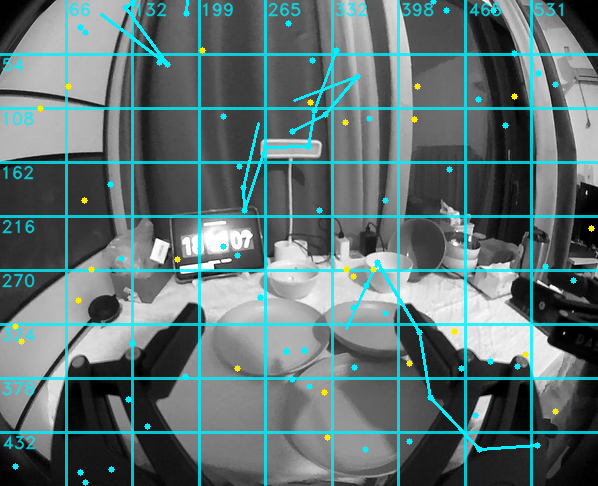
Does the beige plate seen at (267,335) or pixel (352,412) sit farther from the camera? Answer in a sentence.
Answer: I'd go with the beige plate seen at (267,335).
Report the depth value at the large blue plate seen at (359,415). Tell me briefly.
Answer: Around 21.4 centimetres.
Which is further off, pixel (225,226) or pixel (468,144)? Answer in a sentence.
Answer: Pixel (468,144) is further away.
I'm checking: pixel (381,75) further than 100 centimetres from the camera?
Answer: No.
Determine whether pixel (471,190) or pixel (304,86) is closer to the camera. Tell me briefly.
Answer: Closer: pixel (304,86)
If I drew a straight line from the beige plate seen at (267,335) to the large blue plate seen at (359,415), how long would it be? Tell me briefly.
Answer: Around 21.1 centimetres, point to point.
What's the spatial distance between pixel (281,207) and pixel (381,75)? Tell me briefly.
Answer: Around 51.0 centimetres, point to point.
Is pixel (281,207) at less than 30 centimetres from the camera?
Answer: No.
